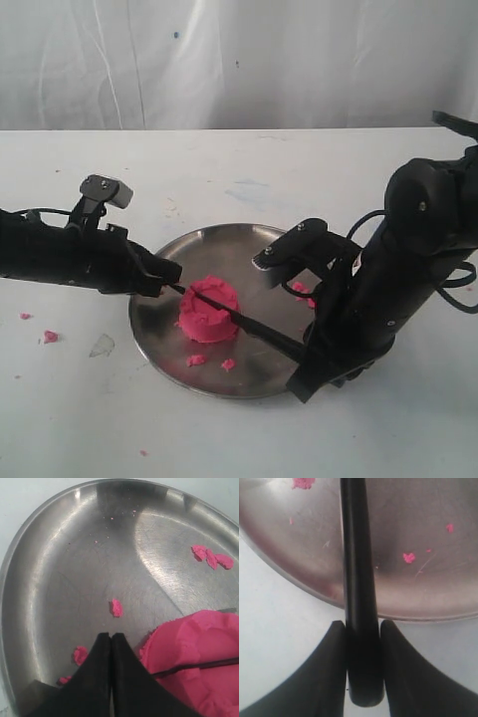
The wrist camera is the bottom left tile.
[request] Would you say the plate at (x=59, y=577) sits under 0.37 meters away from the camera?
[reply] Yes
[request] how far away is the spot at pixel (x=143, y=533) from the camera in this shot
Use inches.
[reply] Approximately 8.4 inches
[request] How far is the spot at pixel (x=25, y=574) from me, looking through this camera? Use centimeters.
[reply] Approximately 14.0 centimeters
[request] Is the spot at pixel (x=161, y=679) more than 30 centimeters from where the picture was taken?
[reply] No
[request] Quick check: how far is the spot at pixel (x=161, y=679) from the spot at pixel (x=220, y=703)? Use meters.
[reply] Approximately 0.030 meters
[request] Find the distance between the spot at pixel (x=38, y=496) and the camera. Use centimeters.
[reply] Approximately 20.0 centimeters
